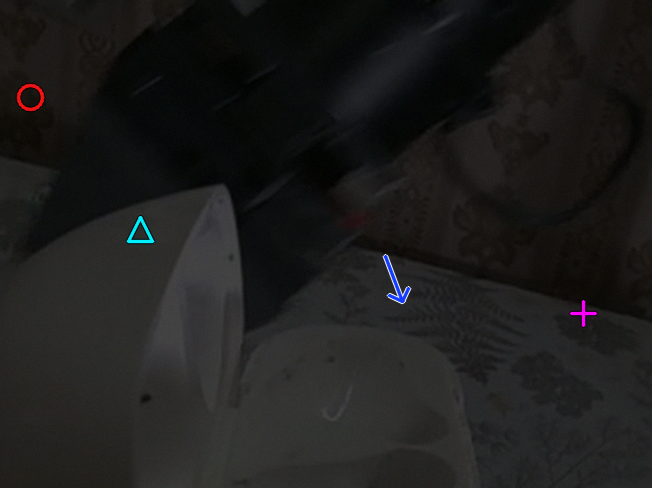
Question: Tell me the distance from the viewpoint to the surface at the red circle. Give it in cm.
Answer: Estimated at 82.5 cm.

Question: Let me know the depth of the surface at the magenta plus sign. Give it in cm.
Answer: The surface at the magenta plus sign sits about 68.6 cm away.

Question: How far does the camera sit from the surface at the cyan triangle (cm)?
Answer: Close to 7.6 cm.

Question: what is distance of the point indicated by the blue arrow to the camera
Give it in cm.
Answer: Looks like 65.6 cm.

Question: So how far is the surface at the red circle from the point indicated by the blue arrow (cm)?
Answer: Close to 39.2 cm.

